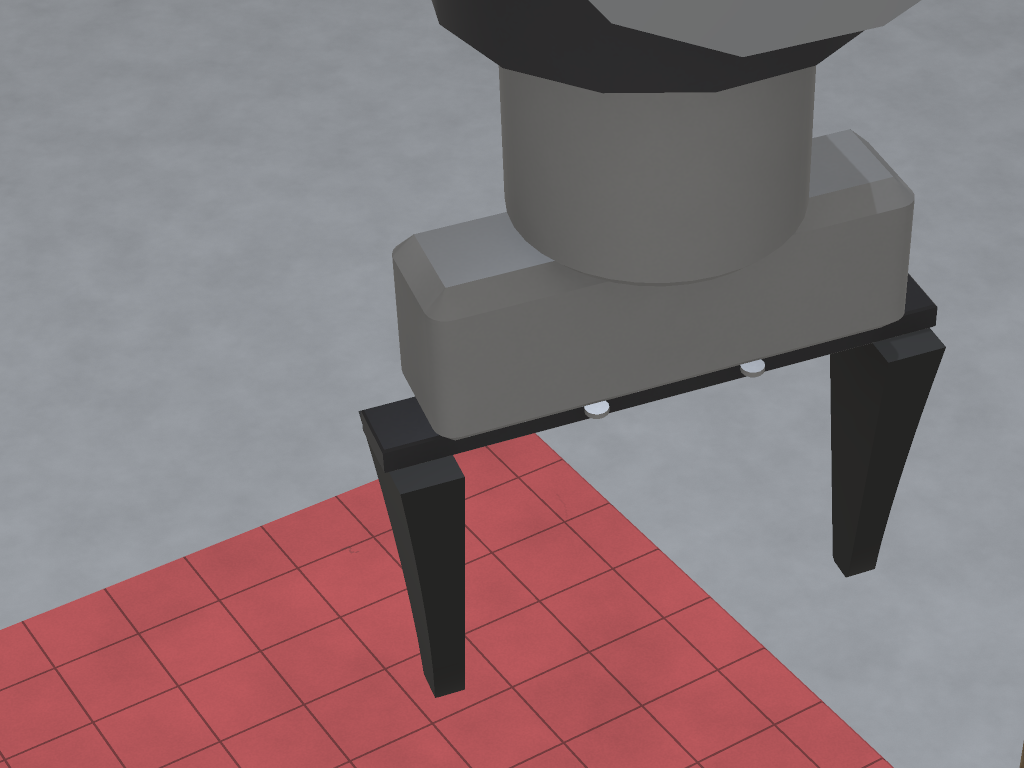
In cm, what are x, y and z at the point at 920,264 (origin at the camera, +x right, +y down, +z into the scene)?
(41.2, -12.1, 235.7)

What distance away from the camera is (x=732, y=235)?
425 mm

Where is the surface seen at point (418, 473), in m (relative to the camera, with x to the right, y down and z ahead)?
(-0.018, 0.018, 0.459)

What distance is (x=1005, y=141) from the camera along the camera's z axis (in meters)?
2.55

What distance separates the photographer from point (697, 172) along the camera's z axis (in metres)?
0.41

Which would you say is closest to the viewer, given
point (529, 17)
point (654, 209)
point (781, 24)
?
point (781, 24)

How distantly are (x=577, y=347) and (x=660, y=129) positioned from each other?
0.188 feet

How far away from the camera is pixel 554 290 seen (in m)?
0.44

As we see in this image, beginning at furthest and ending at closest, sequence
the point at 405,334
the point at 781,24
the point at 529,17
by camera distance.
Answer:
1. the point at 405,334
2. the point at 529,17
3. the point at 781,24

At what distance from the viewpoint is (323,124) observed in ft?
8.54

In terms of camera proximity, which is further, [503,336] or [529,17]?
[503,336]

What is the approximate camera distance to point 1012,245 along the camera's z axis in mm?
2383

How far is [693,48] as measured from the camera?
1.254 ft

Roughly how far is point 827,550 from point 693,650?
1.19m

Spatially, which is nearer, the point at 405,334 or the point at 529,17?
the point at 529,17

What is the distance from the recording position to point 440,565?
18.71 inches

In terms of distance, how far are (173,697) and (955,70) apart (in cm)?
202.0

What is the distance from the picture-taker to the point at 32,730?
0.81 metres

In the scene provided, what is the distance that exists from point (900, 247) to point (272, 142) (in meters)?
2.15

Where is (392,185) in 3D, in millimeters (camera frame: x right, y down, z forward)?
(-128, -212, 2496)

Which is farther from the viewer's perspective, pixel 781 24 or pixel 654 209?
pixel 654 209

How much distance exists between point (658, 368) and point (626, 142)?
0.210ft

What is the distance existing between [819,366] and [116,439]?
663 mm
